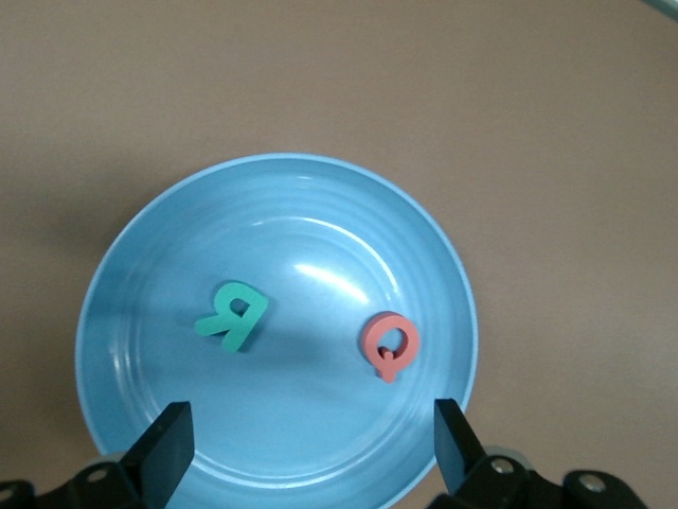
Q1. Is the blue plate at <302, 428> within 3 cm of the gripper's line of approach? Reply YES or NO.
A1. NO

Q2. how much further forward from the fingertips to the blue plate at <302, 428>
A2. Around 5.6 cm forward.

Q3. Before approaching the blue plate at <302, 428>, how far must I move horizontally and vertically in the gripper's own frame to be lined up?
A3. Shift 1.0 cm left and 4.2 cm down.

